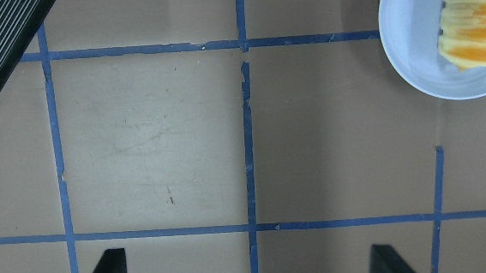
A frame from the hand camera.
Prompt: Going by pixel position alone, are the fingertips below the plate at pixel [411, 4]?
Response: yes

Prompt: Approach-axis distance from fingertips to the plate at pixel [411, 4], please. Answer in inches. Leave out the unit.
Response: 12.8

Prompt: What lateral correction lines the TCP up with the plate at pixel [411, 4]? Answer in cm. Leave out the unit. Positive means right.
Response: 21.6

